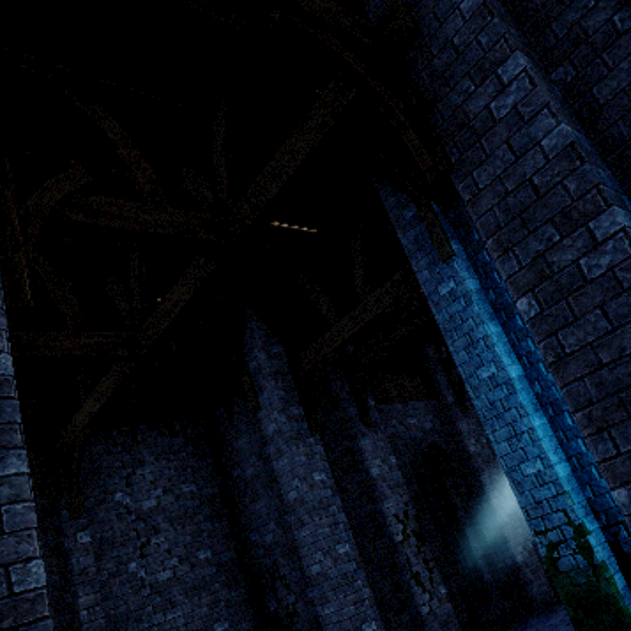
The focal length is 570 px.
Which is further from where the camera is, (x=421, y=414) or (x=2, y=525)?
(x=421, y=414)

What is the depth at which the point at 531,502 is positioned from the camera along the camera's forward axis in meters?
7.53

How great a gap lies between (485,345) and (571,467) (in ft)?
6.77

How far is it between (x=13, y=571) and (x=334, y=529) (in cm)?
803

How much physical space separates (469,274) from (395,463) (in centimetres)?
610

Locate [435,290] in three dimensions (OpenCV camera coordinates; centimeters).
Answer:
(195, -38, 894)

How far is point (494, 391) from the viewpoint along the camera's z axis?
805 cm

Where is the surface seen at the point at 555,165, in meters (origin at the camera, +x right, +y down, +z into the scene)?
(1.82, -1.12, 4.17)

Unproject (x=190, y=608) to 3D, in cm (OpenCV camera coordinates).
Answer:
(-262, 626, 1197)

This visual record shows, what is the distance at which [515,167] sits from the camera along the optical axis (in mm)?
4435

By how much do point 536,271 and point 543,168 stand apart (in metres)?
0.78

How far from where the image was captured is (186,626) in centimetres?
1174

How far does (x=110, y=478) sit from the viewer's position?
41.1 ft

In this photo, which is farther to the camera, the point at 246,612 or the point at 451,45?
the point at 246,612

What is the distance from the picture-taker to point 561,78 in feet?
15.4

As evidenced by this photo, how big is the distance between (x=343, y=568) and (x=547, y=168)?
896cm

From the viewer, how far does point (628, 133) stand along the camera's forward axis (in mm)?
4252

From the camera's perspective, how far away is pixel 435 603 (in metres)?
11.6

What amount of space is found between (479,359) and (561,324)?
4.27m

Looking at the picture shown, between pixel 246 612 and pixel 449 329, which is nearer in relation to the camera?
pixel 449 329

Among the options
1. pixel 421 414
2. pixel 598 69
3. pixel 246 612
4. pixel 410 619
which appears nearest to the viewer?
pixel 598 69

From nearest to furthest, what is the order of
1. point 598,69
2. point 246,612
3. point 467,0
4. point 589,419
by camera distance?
point 589,419
point 598,69
point 467,0
point 246,612

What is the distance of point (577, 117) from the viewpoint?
15.0 ft
